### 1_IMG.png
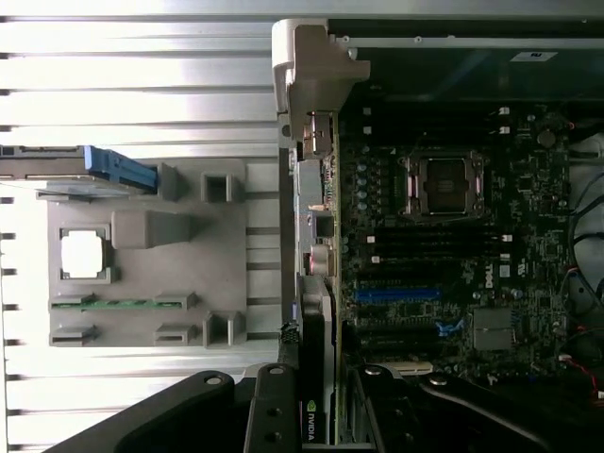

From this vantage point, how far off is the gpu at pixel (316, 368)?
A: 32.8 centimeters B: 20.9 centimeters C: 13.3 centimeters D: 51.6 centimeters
C

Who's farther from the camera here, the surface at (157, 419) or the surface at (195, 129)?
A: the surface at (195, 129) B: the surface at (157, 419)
A

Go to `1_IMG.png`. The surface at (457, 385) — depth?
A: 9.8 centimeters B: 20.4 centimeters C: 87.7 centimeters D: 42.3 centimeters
A

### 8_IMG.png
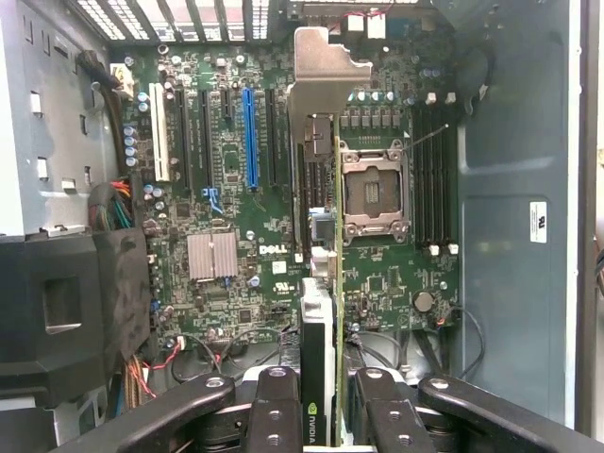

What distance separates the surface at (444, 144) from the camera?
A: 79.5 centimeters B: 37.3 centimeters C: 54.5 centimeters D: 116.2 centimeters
B

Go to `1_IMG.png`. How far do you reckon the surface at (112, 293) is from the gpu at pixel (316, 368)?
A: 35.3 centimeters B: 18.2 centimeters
A

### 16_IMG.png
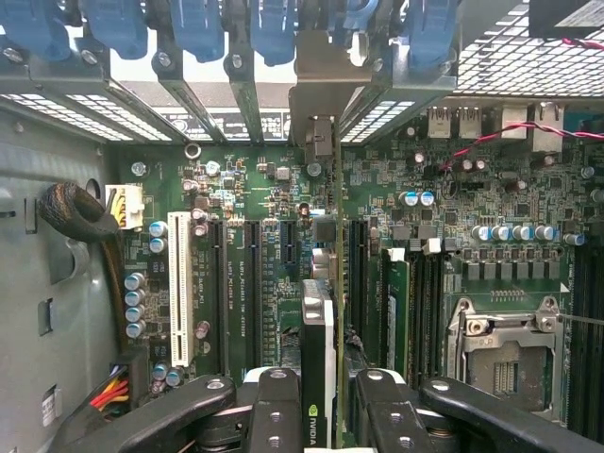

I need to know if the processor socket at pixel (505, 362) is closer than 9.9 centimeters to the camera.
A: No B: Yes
A

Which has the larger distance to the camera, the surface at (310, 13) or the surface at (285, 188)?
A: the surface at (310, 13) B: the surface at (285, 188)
B

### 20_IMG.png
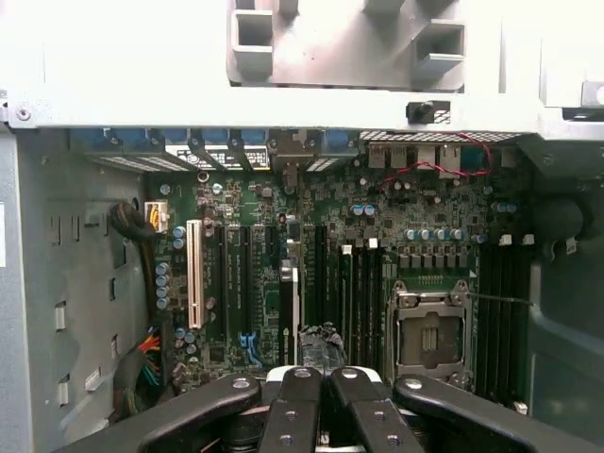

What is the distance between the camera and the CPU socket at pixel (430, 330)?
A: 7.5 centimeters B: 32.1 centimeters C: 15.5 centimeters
B

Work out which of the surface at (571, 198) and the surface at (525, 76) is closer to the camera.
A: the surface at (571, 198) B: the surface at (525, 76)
A

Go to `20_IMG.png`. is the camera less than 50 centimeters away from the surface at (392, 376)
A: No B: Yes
B

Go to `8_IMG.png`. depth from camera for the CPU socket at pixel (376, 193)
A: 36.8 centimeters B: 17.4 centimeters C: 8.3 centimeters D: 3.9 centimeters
A

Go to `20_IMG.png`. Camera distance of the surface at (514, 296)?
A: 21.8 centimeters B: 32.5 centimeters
B

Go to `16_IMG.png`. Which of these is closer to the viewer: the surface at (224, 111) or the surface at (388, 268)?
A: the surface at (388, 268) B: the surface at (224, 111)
B

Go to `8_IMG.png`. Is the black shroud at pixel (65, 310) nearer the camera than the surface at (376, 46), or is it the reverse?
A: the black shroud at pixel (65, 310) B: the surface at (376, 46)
A

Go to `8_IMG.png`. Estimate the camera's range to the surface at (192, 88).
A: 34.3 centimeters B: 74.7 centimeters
A

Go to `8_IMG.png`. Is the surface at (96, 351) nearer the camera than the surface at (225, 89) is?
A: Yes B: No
A

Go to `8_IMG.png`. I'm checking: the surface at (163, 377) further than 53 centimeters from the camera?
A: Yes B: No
B

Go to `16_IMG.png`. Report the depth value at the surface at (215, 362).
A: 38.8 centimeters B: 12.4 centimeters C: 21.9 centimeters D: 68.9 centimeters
C

